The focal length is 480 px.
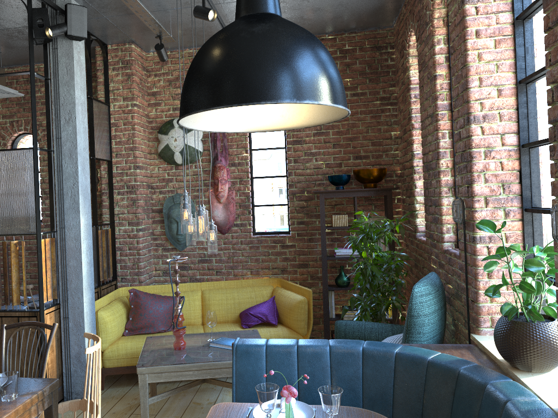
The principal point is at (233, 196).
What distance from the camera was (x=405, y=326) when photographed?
275cm

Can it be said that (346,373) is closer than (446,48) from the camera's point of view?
Yes

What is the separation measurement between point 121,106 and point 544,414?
4.42m

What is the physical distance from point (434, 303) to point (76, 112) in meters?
3.00

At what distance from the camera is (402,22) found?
4.42 metres

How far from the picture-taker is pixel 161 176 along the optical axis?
5.37 metres

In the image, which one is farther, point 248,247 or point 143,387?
point 248,247

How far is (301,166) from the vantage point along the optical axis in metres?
5.09

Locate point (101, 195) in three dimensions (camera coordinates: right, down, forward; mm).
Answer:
(-1408, -16, 5110)

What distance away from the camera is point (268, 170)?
17.3 ft

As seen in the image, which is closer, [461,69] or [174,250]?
[461,69]

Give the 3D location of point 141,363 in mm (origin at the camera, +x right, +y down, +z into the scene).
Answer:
(-633, 1163, 3337)

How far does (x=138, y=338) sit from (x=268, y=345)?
209cm

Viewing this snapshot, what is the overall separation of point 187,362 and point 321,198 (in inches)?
84.7

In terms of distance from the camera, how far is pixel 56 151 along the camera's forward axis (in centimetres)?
394

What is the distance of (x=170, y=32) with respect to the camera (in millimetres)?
4820

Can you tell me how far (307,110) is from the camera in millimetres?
1668

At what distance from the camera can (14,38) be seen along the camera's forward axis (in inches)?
189

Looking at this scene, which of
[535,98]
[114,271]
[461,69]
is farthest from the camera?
[114,271]

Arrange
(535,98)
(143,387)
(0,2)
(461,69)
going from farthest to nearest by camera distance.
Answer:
1. (0,2)
2. (143,387)
3. (461,69)
4. (535,98)

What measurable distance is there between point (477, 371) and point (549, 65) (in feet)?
4.25

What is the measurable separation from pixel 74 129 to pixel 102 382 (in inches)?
86.4

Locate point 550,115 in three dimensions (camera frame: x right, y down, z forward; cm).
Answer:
(113, -29, 171)
